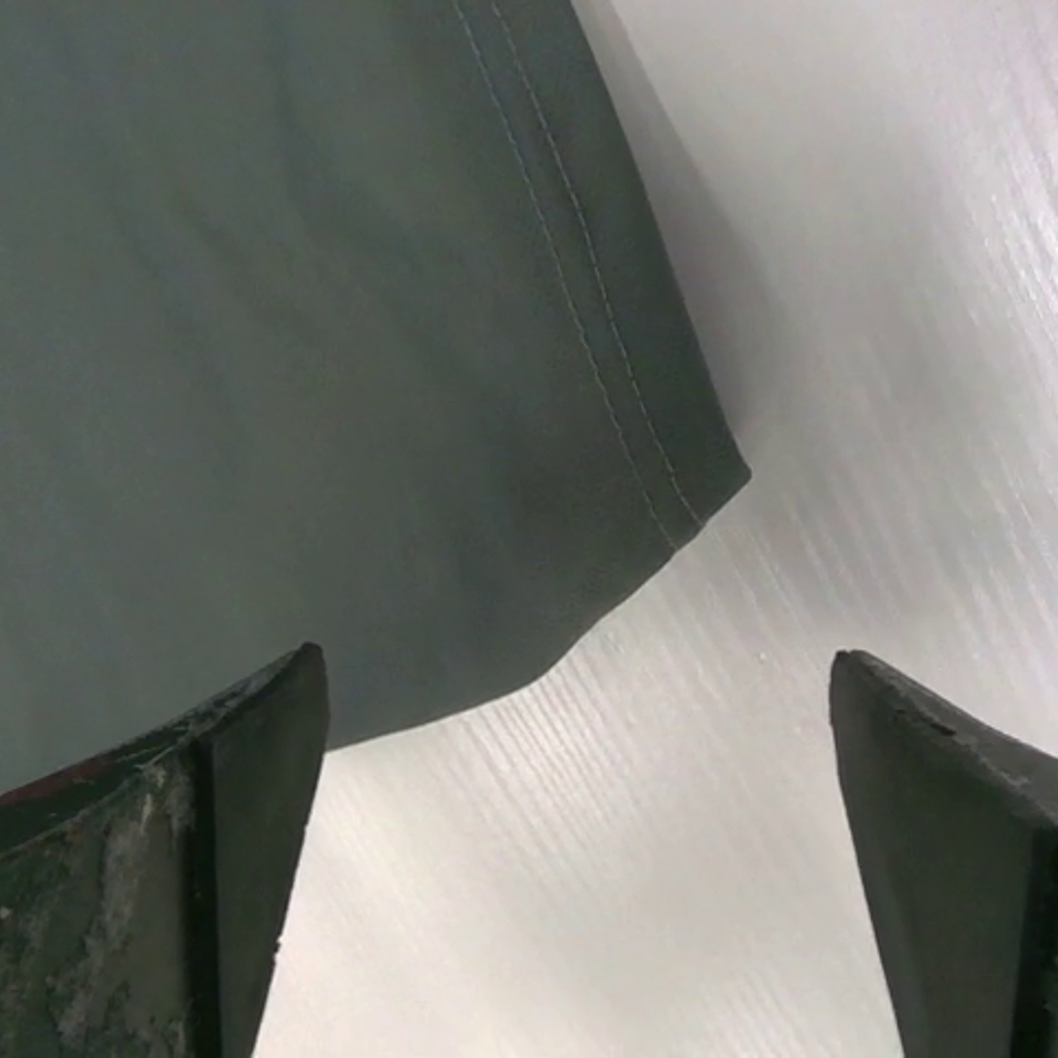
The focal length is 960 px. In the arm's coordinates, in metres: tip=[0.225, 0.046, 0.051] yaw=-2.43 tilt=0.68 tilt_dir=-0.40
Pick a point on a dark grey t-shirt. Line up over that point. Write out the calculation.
Dark grey t-shirt: pixel (190, 373)
Where the gripper would land: (647, 590)
Offset right in the image ~ -0.101 m
Offset up in the image ~ 0.038 m
Image right, in the arm's axes = (cos(yaw), sin(yaw)) = (cos(-2.43), sin(-2.43)) = (-0.757, -0.653)
Image up, in the arm's axes = (-sin(yaw), cos(yaw)) = (0.653, -0.757)
Move = offset right * image right + offset up * image up = -0.101 * (-0.757, -0.653) + 0.038 * (0.653, -0.757) = (0.101, 0.037) m
New position = tip + move = (0.225, 0.046) + (0.101, 0.037) = (0.326, 0.083) m
Length of the move = sqrt(0.101**2 + 0.037**2) = 0.108 m
Lined up already (within 0.02 m)? 0.108 >= 0.02, so no
